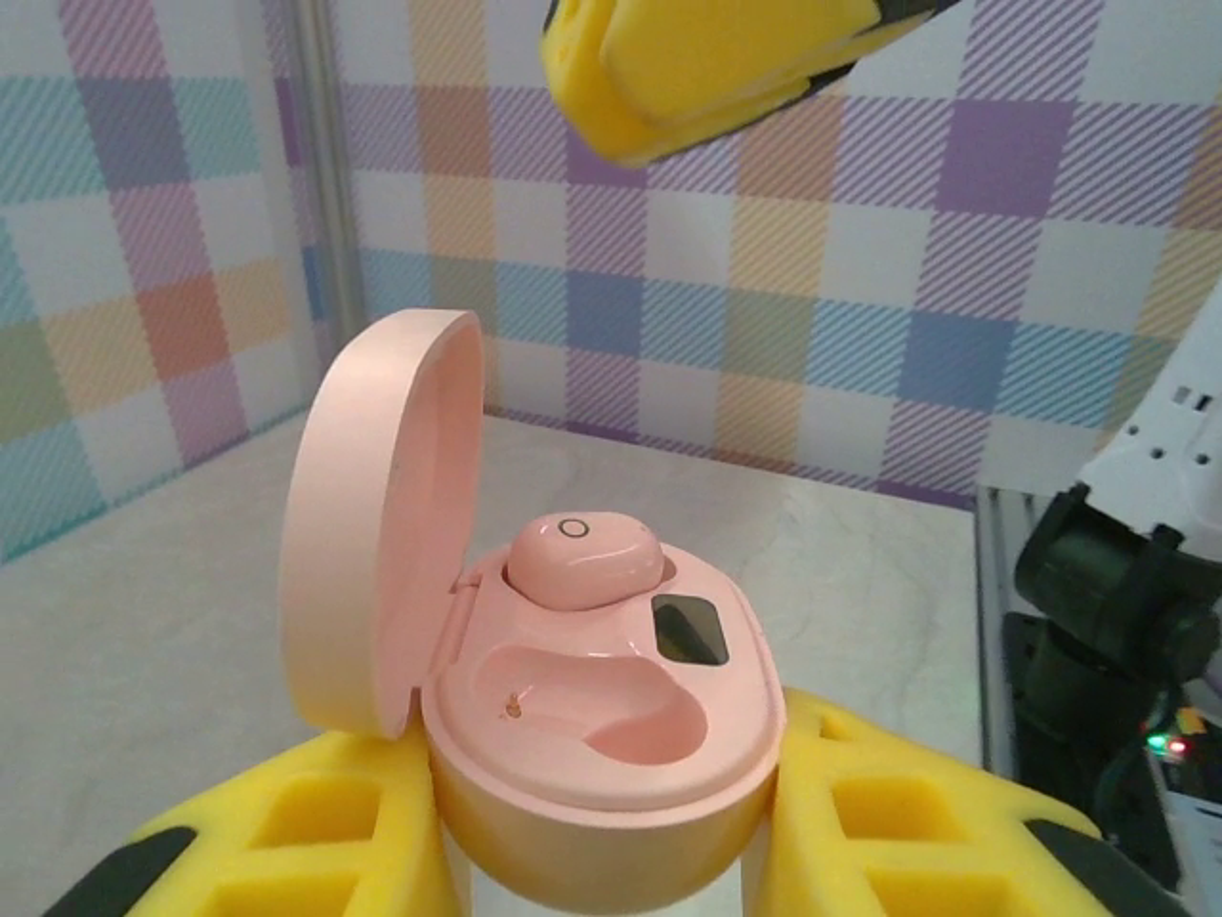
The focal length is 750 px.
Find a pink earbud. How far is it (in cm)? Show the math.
Location: (575, 562)
Endpoints: (508, 561), (663, 561)
Span in pixels = 663 − 508 = 155 px
Physical span ≈ 2.0 cm
Depth = focal length × physical span ÷ span in pixels = 750 × 2.0 ÷ 155 = 9.7 cm
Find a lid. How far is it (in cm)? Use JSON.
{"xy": [379, 514], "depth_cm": 5.8}
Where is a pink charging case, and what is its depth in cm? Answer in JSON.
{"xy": [587, 673], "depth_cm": 8.2}
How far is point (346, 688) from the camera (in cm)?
6.3
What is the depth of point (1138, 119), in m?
0.568
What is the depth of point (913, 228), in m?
0.659
